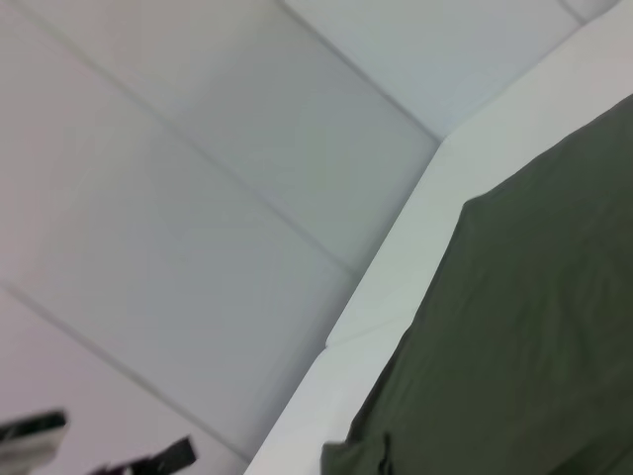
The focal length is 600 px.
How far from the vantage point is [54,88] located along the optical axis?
98.8 cm

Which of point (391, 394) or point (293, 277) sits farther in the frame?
point (293, 277)

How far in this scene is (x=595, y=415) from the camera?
0.378 metres

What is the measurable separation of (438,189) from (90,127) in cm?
59.9

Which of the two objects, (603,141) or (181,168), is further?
(181,168)

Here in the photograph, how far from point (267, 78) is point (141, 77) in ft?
0.786

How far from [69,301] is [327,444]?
1.585 feet

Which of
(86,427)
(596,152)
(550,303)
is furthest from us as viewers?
(86,427)

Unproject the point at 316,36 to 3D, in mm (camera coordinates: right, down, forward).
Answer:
(-13, -421, 1245)

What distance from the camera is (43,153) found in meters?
0.949

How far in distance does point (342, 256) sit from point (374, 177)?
19.0 centimetres

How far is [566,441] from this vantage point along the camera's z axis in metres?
0.384

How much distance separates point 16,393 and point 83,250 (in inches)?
8.82

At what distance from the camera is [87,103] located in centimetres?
100.4

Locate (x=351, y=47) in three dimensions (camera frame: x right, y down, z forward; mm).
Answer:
(60, -392, 1231)

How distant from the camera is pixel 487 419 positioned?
470 mm

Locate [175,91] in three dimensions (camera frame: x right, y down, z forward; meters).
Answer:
(-0.263, -0.266, 1.081)

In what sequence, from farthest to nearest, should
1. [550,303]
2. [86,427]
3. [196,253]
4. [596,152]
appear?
[196,253] → [86,427] → [596,152] → [550,303]

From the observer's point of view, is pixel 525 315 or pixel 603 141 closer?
pixel 525 315

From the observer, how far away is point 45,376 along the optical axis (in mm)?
859

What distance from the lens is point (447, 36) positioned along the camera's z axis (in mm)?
1110

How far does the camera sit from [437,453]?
0.494 metres

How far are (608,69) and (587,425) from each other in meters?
0.545
